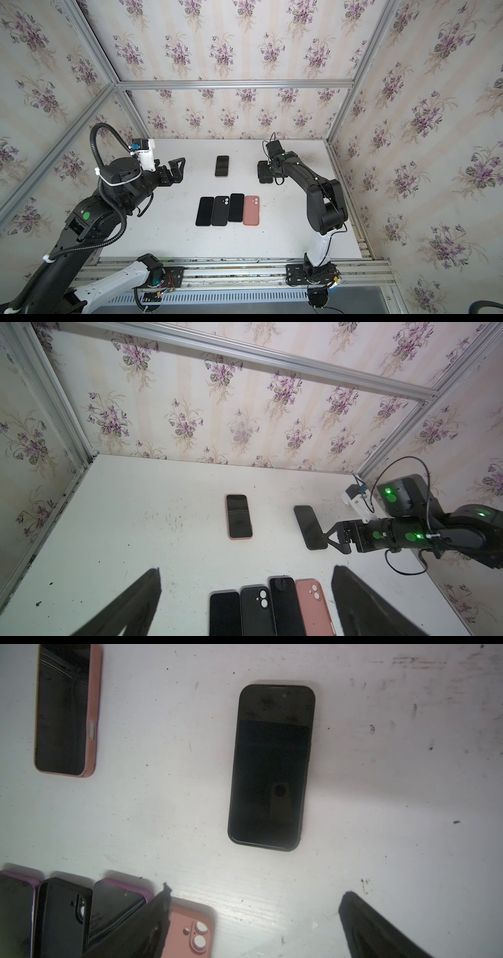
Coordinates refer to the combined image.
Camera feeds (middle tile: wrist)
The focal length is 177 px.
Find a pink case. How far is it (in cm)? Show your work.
Location: (239, 516)
Opposite edges: (237, 494), (241, 539)
Span in the image = sqrt((241 - 237)^2 + (539 - 494)^2) = 45 px
Actual span ≈ 14.3 cm
Depth = focal length * actual span / span in the image = 177 * 14.3 / 45 = 56.2 cm
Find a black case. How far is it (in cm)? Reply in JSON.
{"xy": [309, 526], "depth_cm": 60.4}
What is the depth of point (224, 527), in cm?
53.8
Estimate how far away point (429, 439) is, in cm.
68.2
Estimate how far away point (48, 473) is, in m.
0.488
